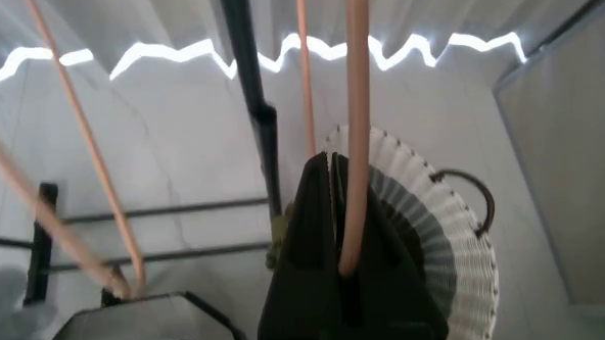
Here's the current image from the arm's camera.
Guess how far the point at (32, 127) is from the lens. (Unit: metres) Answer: 1.132 m
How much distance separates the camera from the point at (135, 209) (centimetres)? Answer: 107.0 cm
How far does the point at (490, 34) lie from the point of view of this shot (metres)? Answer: 1.282 m
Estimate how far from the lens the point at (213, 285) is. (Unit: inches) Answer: 39.9 in
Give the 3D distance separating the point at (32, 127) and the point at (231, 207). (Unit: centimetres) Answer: 76.0 cm
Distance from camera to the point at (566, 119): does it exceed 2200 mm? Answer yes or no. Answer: no
